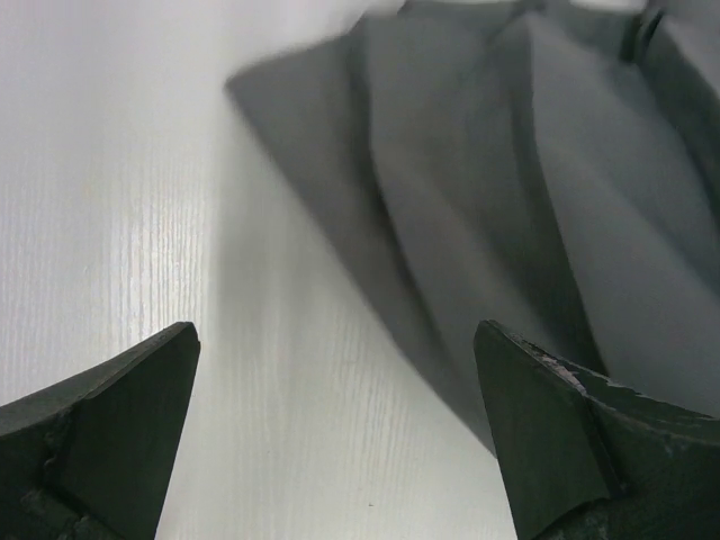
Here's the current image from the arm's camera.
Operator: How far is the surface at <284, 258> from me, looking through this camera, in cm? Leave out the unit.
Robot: 25.8
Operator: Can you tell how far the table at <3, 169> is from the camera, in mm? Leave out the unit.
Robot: 225
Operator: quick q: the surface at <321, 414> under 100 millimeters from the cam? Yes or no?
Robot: no
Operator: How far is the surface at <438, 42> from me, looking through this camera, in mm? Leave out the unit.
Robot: 264
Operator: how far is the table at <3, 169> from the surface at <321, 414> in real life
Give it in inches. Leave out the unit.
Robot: 8.0
